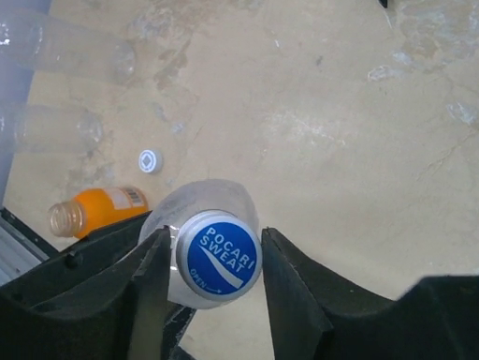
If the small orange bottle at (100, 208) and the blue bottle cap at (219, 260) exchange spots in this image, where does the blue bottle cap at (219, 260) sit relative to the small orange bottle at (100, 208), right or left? left
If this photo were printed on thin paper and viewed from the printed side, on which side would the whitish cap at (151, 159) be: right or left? left
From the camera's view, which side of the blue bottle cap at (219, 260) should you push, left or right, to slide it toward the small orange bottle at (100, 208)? right
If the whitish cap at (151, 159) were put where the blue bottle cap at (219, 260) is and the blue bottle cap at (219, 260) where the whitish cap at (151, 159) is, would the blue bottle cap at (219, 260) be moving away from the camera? yes
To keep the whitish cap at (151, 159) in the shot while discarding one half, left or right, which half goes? right
